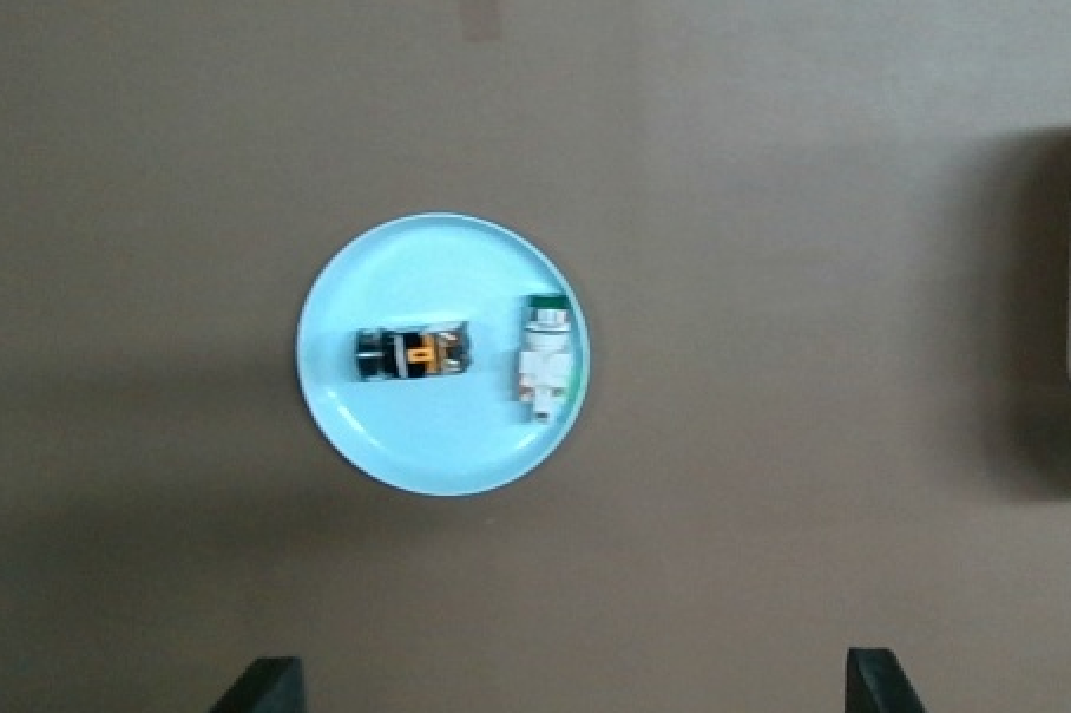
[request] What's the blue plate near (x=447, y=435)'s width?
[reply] 18.7 cm
